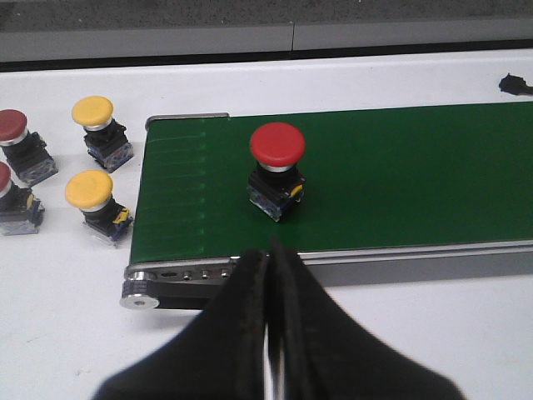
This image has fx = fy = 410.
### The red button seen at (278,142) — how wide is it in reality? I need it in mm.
About 37 millimetres.

